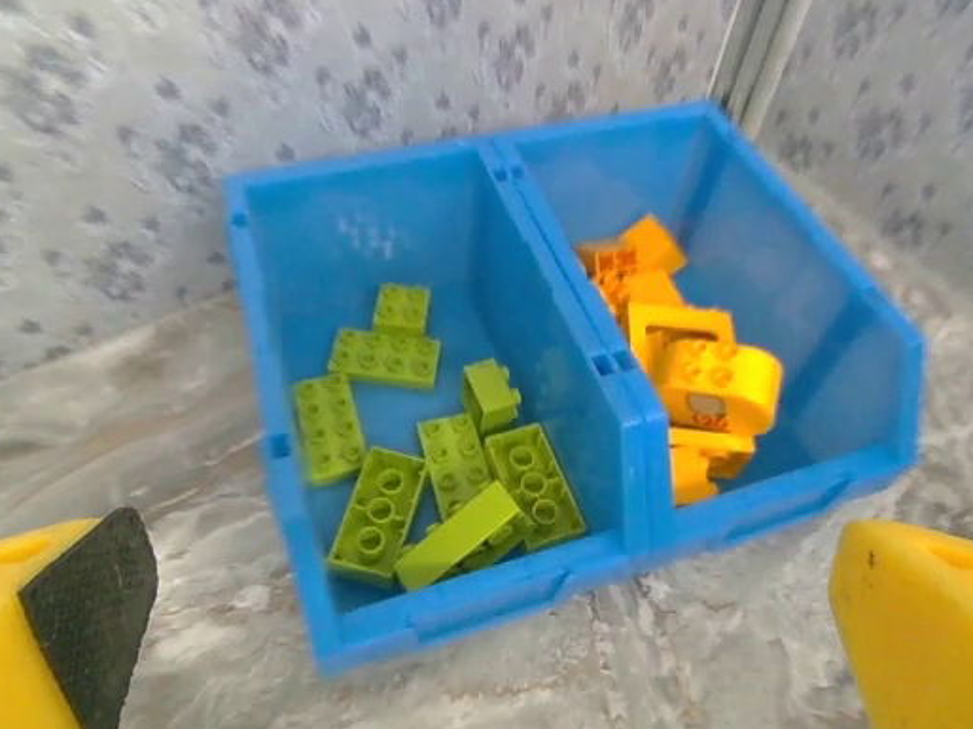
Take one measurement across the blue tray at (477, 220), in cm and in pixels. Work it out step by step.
Real size ≈ 24.4 cm
Opposite edges: (514, 134), (638, 569)
Apparent size = √((638 − 514)² + (569 − 134)²) = 452 px
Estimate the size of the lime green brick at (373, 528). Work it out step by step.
Real size ≈ 6.8 cm
Opposite edges: (356, 579), (400, 454)
Apparent size = √((400 − 356)² + (579 − 454)²) = 133 px
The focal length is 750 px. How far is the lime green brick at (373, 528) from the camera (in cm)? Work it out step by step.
Depth = focal length × real size ÷ apparent size = 750 × 6.8 ÷ 133 = 38.3 cm
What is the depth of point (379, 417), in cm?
43.1
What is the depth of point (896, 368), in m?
0.359
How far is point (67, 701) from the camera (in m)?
0.078
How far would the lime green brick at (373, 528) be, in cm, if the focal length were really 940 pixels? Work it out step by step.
Depth = focal length × real size ÷ apparent size = 940 × 6.8 ÷ 133 = 48.1 cm
